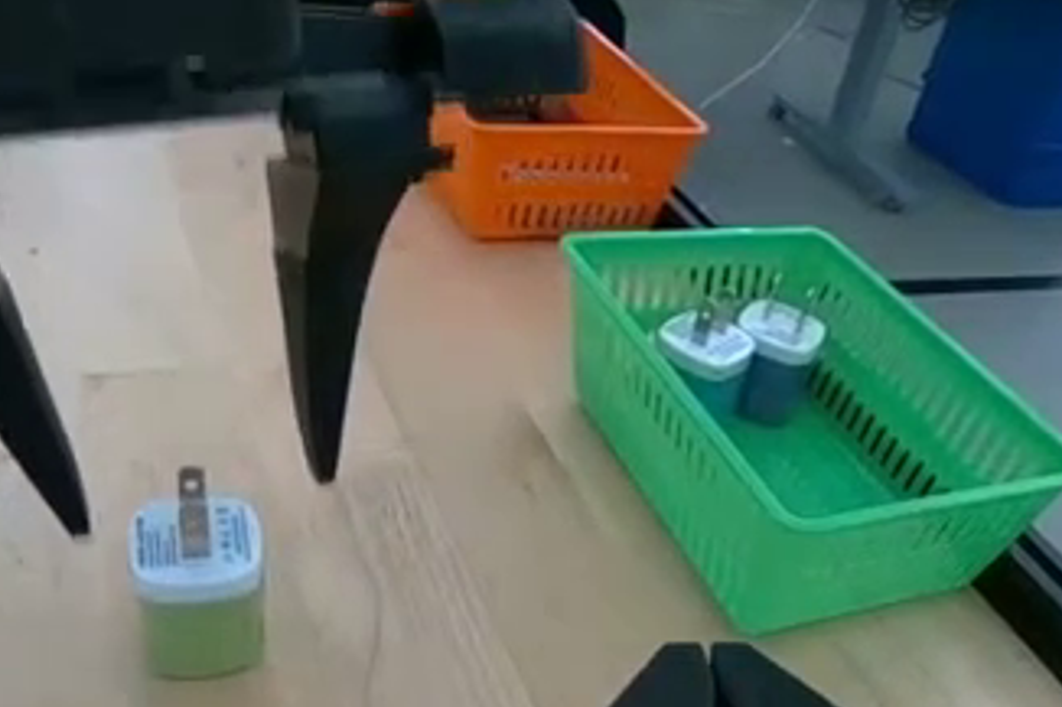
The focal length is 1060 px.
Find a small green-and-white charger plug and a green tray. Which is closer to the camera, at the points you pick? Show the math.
Small green-and-white charger plug: at (193, 591), depth ≈ 24.0 cm
Green tray: at (822, 431), depth ≈ 39.0 cm
Comparison: 24.0 < 39.0
Closer to the camera: small green-and-white charger plug
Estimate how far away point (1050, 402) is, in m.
2.19
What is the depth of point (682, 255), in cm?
37.5
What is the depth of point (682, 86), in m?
3.17
